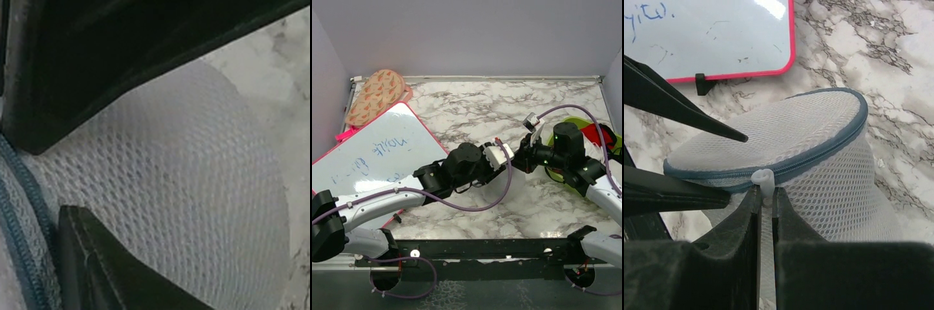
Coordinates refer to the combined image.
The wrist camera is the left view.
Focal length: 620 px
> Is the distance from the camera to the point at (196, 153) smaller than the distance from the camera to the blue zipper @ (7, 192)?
no
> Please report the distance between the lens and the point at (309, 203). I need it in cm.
34.3cm
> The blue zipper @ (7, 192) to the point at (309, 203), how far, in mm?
234mm
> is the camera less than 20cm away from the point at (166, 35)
yes
